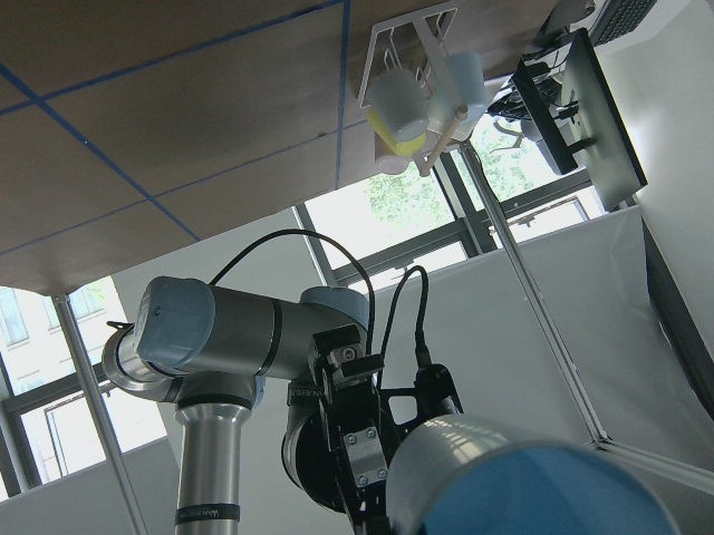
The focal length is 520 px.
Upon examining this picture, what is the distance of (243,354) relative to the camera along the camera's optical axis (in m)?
0.480

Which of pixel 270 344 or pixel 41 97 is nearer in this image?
pixel 270 344

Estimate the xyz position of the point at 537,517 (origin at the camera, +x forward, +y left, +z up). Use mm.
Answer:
(197, -68, -94)

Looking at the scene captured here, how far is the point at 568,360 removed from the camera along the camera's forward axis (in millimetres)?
1494

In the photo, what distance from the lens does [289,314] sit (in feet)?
1.668

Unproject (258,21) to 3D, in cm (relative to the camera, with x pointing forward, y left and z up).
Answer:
(56.7, 10.9, 27.2)

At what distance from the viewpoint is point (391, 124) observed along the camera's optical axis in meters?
0.749

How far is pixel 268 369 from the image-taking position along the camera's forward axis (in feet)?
1.648

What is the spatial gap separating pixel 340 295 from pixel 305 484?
0.691 feet

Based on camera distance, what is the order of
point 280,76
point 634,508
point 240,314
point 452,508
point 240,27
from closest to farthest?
point 634,508 → point 452,508 → point 240,314 → point 240,27 → point 280,76

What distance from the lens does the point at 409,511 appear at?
6.65 inches

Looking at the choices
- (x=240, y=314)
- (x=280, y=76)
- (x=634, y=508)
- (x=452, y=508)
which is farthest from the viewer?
(x=280, y=76)

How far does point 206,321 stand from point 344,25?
1.324 ft

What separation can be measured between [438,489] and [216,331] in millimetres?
332

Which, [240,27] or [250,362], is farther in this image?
[240,27]

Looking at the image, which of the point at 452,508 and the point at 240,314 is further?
the point at 240,314

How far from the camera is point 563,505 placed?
0.189 meters

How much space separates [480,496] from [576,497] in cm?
3.5

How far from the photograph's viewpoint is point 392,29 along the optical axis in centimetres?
67.3

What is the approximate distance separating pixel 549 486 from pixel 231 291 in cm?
36.6

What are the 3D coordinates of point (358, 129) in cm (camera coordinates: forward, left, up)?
(93.0, -0.2, 25.2)

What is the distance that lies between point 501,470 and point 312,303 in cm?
37.4

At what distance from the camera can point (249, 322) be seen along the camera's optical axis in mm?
481
